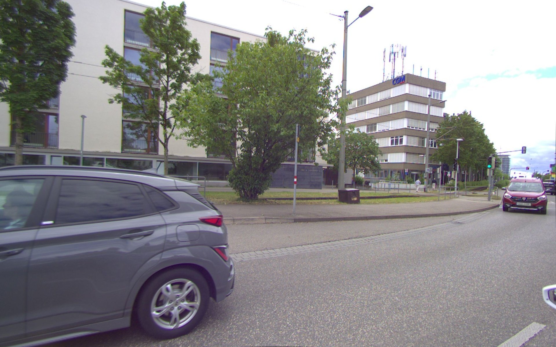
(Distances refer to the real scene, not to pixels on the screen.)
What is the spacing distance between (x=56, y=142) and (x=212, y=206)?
74.8 feet

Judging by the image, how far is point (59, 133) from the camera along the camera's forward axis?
20116 millimetres

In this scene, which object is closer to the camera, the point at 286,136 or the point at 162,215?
the point at 162,215

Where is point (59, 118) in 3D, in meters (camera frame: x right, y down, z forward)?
(-15.52, -3.87, 20.09)

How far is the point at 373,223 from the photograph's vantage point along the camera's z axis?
9.34m

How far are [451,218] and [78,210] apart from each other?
1207 centimetres

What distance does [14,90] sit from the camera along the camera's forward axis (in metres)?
13.7

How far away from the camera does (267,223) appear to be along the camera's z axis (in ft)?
26.9

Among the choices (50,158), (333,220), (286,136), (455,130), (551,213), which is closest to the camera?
(333,220)

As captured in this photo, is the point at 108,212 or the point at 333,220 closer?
the point at 108,212

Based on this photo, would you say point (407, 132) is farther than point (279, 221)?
Yes

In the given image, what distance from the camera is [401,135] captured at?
5726cm

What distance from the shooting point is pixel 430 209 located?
12.7 metres

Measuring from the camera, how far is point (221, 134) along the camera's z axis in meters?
11.6

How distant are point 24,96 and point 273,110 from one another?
1279 centimetres

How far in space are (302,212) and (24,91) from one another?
1466cm

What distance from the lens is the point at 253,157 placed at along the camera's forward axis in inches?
445

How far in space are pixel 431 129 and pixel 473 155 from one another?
790 inches

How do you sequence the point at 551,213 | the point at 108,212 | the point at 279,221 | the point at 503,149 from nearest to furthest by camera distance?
the point at 108,212
the point at 279,221
the point at 551,213
the point at 503,149

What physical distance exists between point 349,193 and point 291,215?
5845 mm

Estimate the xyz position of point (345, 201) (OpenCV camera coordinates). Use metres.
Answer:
(3.18, 1.22, 13.80)

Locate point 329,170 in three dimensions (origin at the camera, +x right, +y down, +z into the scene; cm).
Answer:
(726, -73, 4144)

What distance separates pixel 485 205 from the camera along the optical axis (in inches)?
629
